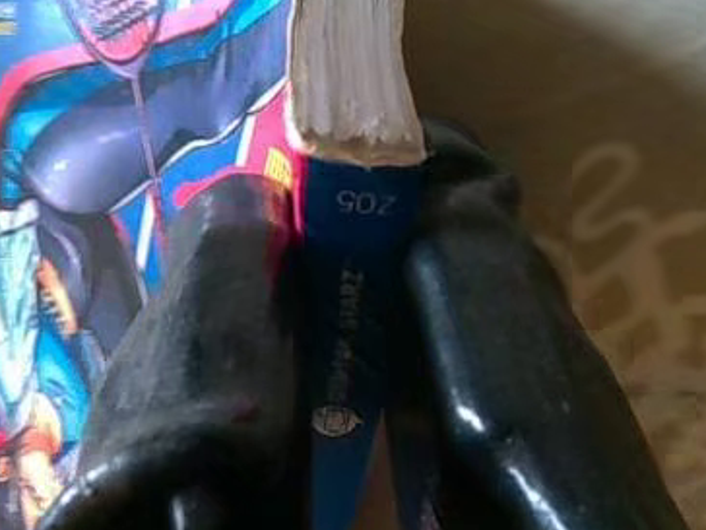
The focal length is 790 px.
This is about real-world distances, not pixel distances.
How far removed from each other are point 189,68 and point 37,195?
0.09 metres

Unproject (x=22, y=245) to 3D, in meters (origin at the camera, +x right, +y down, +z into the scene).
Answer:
(-0.092, -0.005, 0.210)

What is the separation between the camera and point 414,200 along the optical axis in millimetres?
73

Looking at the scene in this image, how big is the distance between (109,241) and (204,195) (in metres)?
0.10

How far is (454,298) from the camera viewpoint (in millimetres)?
65

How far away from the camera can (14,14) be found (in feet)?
0.64

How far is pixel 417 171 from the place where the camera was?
0.238 ft

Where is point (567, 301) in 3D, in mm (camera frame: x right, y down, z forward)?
(19, 3, 70)

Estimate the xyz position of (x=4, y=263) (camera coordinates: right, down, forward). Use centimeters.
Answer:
(-10.1, 0.0, 21.8)

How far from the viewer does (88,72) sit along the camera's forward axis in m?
0.17

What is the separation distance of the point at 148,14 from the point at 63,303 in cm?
8.4

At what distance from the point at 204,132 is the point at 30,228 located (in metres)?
0.10

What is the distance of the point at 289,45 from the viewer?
0.273 ft

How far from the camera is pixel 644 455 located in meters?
0.07

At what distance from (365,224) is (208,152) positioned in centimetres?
5.8

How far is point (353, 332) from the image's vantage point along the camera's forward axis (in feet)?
0.26

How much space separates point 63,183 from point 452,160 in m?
0.13

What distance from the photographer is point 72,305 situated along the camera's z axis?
189 millimetres
